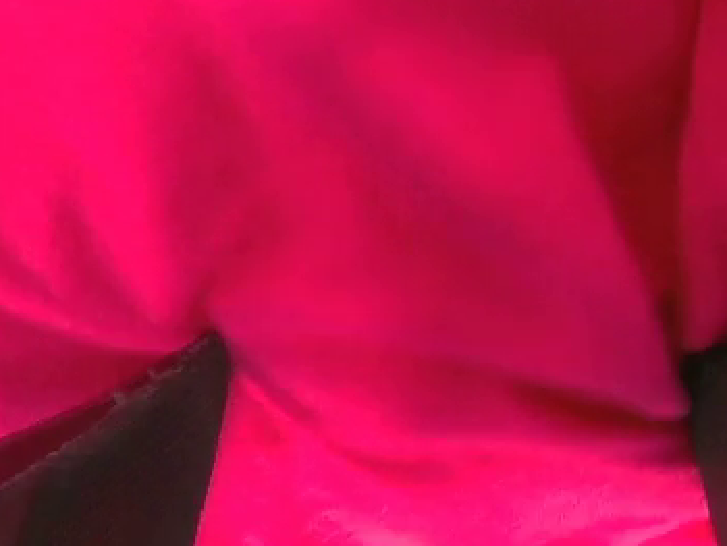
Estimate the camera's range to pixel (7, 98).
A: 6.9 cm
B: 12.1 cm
B

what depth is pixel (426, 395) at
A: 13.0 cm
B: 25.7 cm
A

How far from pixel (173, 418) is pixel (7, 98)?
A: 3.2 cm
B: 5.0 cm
B

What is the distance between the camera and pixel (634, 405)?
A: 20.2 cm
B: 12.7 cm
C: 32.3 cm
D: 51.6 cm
B

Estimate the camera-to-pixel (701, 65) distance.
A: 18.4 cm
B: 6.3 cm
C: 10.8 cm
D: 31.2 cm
C

